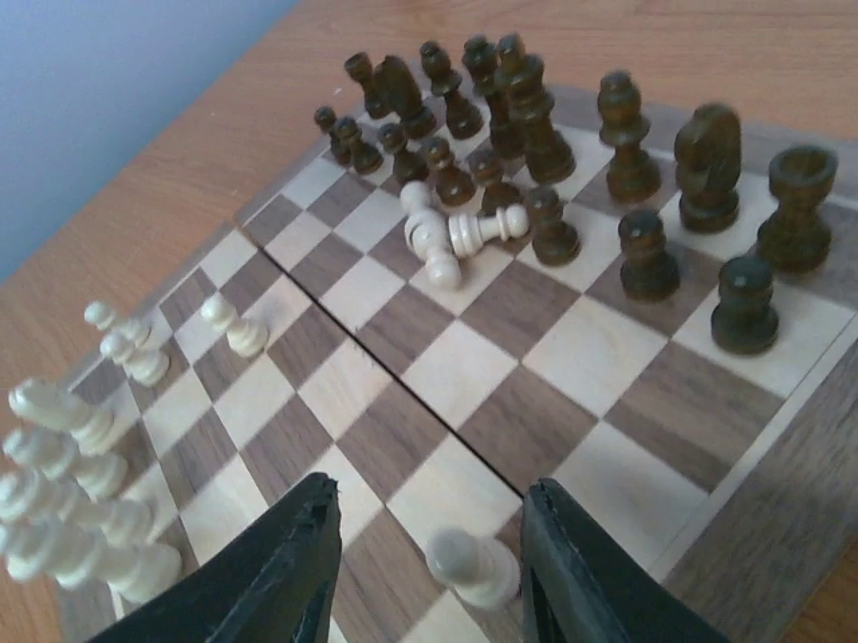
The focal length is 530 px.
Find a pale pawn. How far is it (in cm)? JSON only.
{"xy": [246, 334], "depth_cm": 21.1}
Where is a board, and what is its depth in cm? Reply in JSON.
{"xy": [699, 449], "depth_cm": 12.4}
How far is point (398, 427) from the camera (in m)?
0.165
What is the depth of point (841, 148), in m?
0.154
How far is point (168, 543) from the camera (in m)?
0.181
